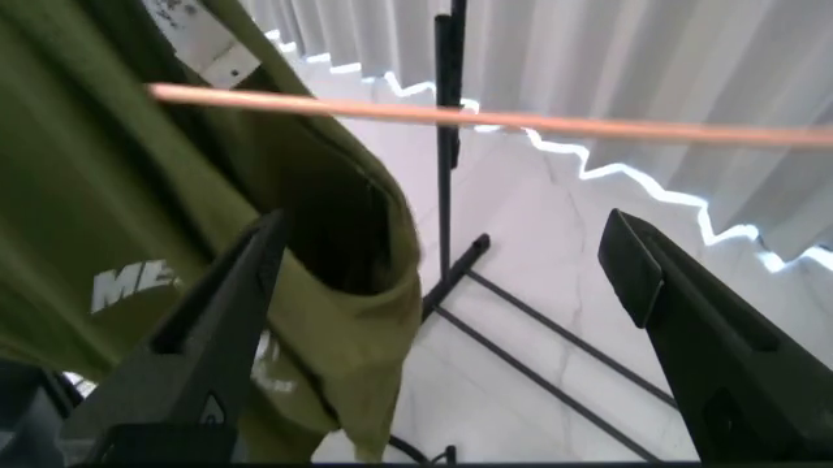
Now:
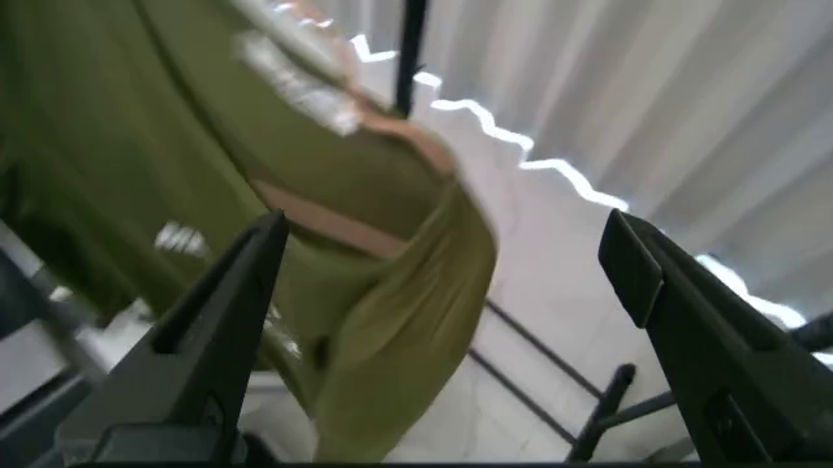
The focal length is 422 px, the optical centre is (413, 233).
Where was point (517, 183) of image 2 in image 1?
[578, 196]
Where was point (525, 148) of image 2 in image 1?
[582, 158]
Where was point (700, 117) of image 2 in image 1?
[786, 97]
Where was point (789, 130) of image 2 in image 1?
out of view
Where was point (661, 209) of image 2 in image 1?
[752, 203]
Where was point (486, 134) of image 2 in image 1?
[536, 149]
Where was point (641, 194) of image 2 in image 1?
[723, 190]
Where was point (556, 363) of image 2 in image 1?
[656, 395]
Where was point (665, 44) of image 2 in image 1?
[730, 25]
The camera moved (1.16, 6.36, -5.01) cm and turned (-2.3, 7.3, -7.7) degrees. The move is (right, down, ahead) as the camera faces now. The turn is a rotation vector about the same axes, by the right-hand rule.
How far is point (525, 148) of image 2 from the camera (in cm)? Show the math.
In image 1: (582, 158)
Lens distortion: small
Corrected for the turn = (582, 158) rotated by (2.3, -7.3, 7.7) degrees = (533, 163)
Parallax in y = 163 − 148 = 15 px
Pixels from centre = 163 − 233 = -70 px
Depth = (focal length × move down − pixels from centre × move ahead) / parallax = (422 × 6.36 − (-70) × (-5.01)) / 15 = (2683.92 − 350.7) / 15 = 2333.22 / 15 = 155.5 cm
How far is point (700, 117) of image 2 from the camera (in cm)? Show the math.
In image 1: (786, 97)
Lens distortion: too large to triangulate
Depth ≈ 109.8 cm
